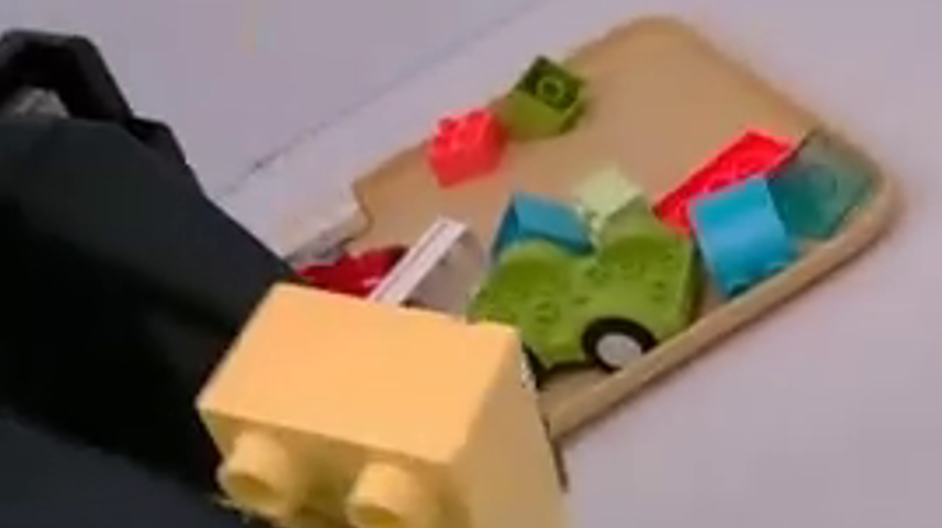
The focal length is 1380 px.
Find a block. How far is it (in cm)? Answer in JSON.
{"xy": [379, 435], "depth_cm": 14.9}
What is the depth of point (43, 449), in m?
0.161
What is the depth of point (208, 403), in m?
0.154
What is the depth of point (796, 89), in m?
0.638
